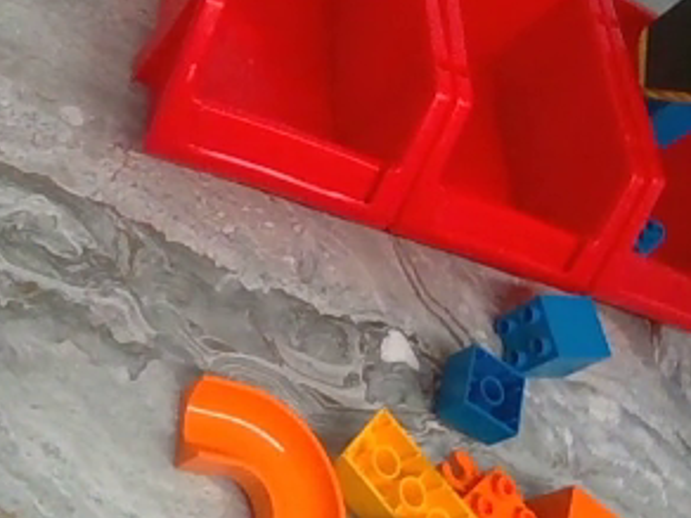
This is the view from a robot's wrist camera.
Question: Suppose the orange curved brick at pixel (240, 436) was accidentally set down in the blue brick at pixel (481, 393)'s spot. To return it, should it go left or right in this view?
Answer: Left

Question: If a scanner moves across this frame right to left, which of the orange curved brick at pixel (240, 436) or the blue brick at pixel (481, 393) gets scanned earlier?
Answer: The blue brick

